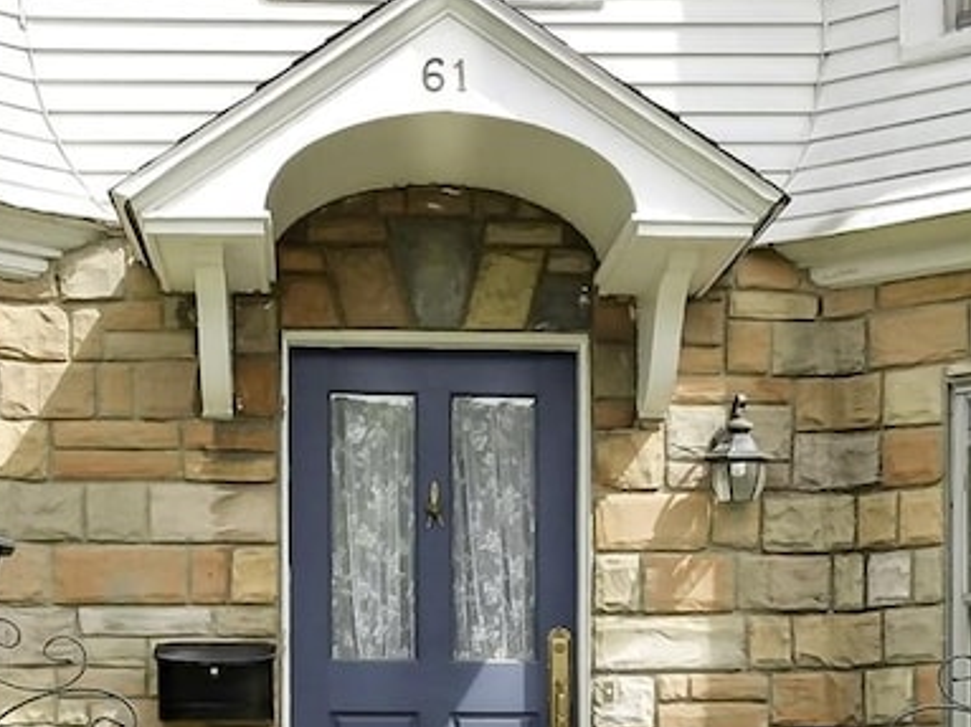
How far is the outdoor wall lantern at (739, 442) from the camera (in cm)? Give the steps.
Edge pixels: (743, 394), (723, 504)
Actual size ~ 37.9 cm
Size in pixels = sqrt((743 - 723)**2 + (504 - 394)**2) = 112 px
Focal length ~ 1720 px
Distance from the camera = focal length * actual size / size in pixels = 1720 * 37.9 / 112 = 582.0 cm
